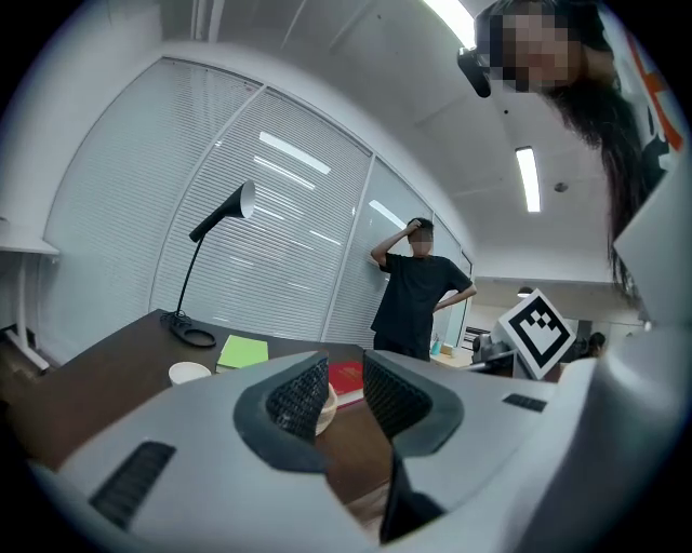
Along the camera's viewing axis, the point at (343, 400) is 40.4cm out.
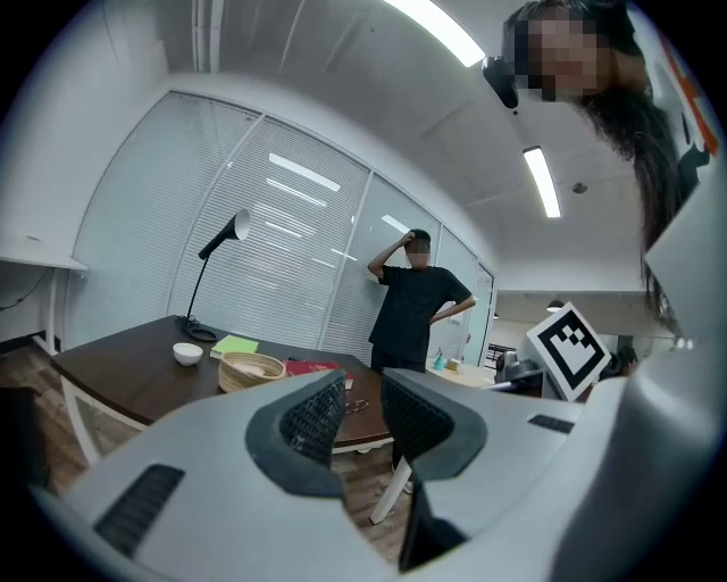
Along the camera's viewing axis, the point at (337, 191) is 125.7cm out.
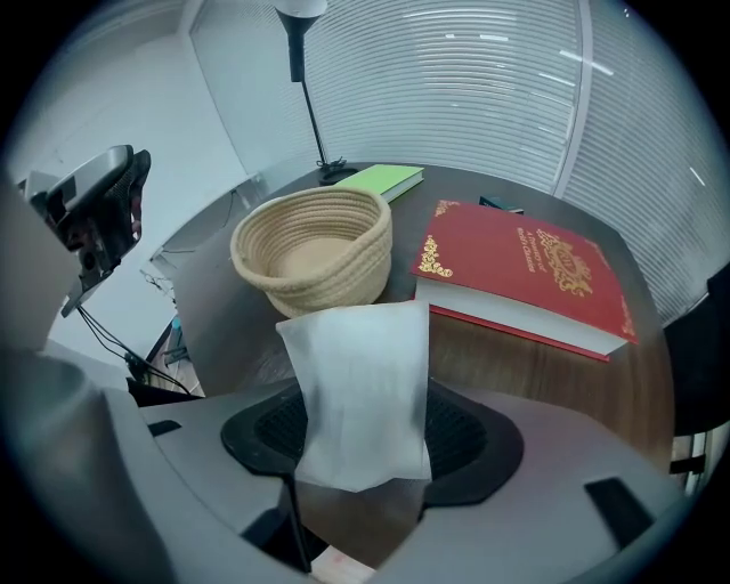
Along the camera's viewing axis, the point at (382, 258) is 14.3cm out.
